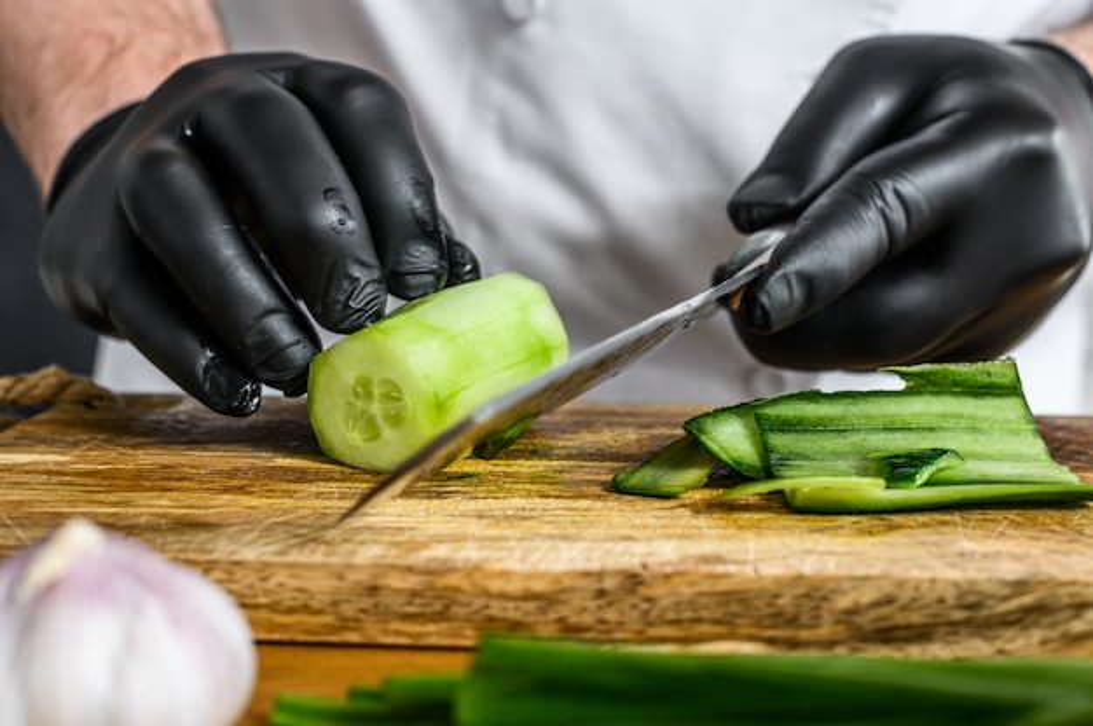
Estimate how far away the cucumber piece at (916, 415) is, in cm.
52.9
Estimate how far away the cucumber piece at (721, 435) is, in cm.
52.6
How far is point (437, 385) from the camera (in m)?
0.54
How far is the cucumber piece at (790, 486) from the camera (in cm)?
48.8
